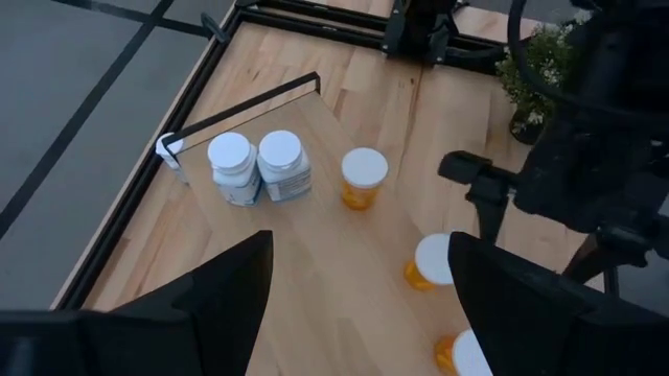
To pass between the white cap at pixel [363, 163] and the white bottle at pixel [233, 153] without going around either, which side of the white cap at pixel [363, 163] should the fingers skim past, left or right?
left

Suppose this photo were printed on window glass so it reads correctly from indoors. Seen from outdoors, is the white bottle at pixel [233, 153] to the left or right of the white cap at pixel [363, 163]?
right

